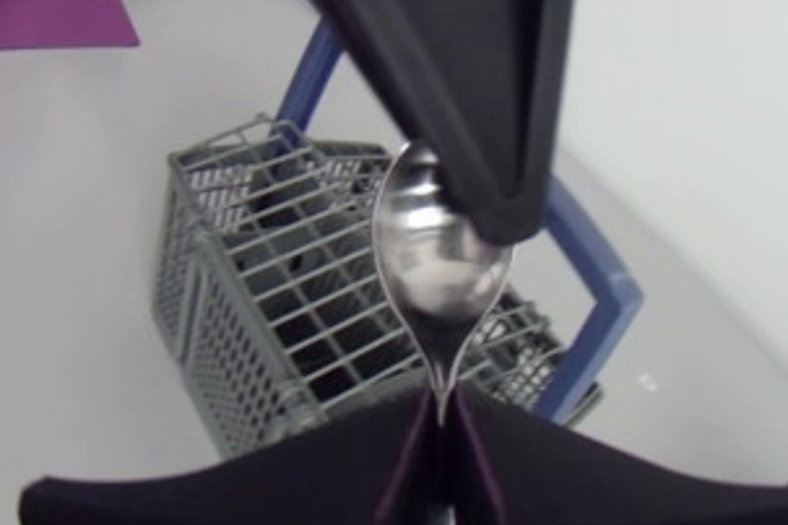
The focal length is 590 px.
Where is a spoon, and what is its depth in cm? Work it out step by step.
Location: (440, 268)
Edge pixels: (387, 299), (509, 248)
Apparent size = sqrt((509 - 387)^2 + (299 - 248)^2) = 132 px
Actual size ≈ 2.4 cm
Distance from the camera = focal length * actual size / apparent size = 590 * 2.4 / 132 = 10.7 cm
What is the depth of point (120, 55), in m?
0.560
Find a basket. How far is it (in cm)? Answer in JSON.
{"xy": [284, 336], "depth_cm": 23.7}
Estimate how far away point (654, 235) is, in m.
0.792
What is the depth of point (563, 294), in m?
0.574
